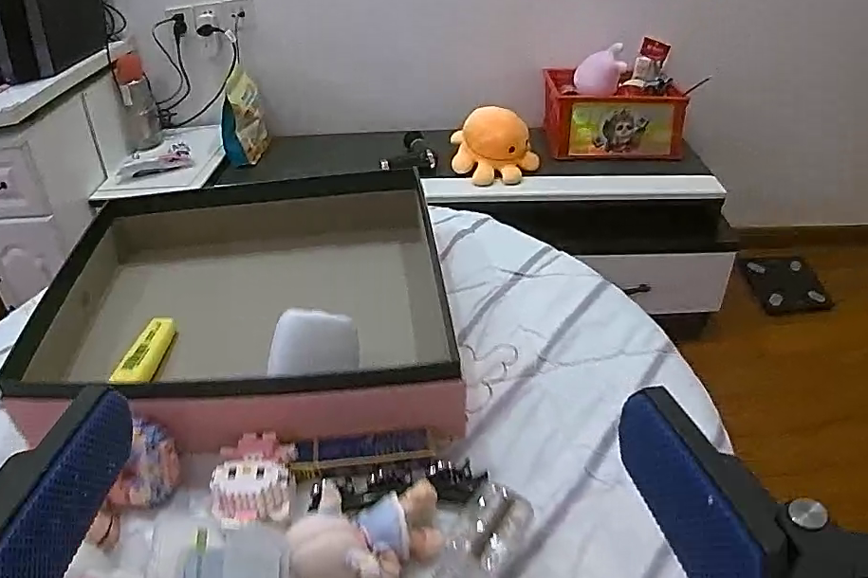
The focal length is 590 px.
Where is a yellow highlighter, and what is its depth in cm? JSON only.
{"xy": [142, 357], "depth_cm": 36.2}
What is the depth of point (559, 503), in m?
0.262
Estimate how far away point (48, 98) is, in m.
1.121
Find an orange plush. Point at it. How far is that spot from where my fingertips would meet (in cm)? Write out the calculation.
Where the fingertips would meet: at (376, 388), depth ≈ 12.9 cm
Orange plush: at (489, 139), depth ≈ 120.4 cm
Forward = object depth - fingertip depth = 120.4 - 12.9 = 107.5 cm
Right of the fingertips ≈ 24.7 cm
Down from the fingertips ≈ -22.1 cm
Distance = √(forward² + right² + down²) = √(107.5² + 24.7² + (-22.1)²) = 112.5 cm
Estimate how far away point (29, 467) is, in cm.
7.4
